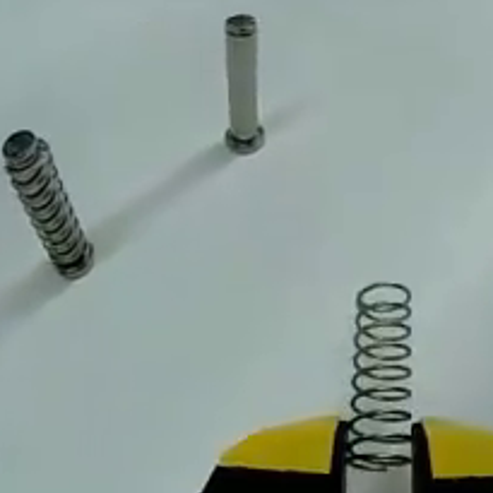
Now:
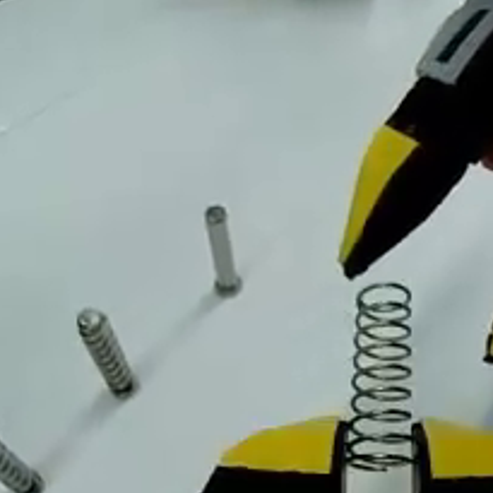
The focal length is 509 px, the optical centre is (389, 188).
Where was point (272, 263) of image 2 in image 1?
[307, 124]
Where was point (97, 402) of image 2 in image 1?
[33, 279]
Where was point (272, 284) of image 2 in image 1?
[305, 148]
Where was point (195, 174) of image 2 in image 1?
[227, 11]
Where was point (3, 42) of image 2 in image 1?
out of view
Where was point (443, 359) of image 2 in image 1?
out of view
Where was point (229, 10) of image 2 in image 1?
out of view
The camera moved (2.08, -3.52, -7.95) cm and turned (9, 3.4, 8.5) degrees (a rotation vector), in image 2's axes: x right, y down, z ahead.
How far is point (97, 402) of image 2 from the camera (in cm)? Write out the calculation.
In image 1: (33, 279)
Lens distortion: too large to triangulate
Estimated depth ≈ 21.5 cm
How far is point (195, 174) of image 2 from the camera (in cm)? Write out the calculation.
In image 1: (227, 11)
Lens distortion: too large to triangulate
Estimated depth ≈ 37.5 cm
